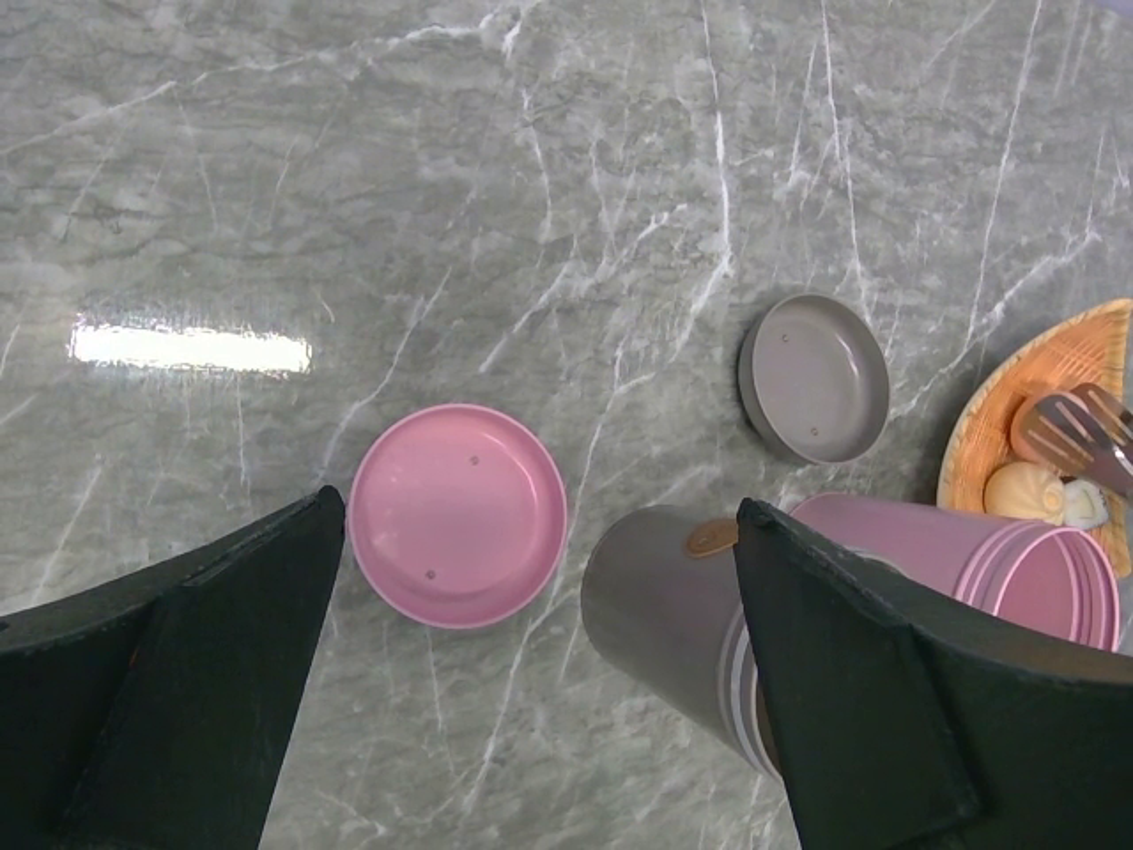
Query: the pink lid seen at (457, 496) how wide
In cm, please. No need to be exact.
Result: I'd say 11 centimetres.
